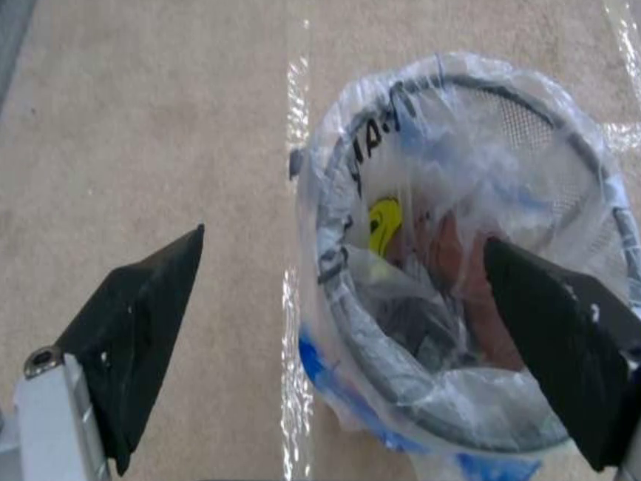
- Need depth of the spot at pixel (35,52) from the camera.
A: 3383 millimetres B: 709 millimetres C: 1548 millimetres
- B
- Need depth of the trash bin at (472,226) from the camera.
A: 218 millimetres B: 690 millimetres C: 387 millimetres D: 122 millimetres
- C
- Need depth of the spot at pixel (313,286) from the camera.
A: 1237 millimetres B: 745 millimetres C: 449 millimetres D: 270 millimetres
- D
- Need depth of the spot at pixel (446,340) from the camera.
A: 1628 millimetres B: 3208 millimetres C: 419 millimetres D: 826 millimetres
- C
- Need depth of the spot at pixel (55,294) from the camera.
A: 544 millimetres B: 1086 millimetres
- A
- Need depth of the spot at pixel (364,346) from the camera.
A: 397 millimetres B: 147 millimetres C: 241 millimetres
- C
- How far do you reckon the trash bin at (472,226) is from the spot at pixel (313,286)?
A: 438 millimetres B: 99 millimetres C: 923 millimetres D: 208 millimetres
- D
- distance camera the spot at pixel (151,86)
A: 175 millimetres B: 672 millimetres C: 343 millimetres
- B
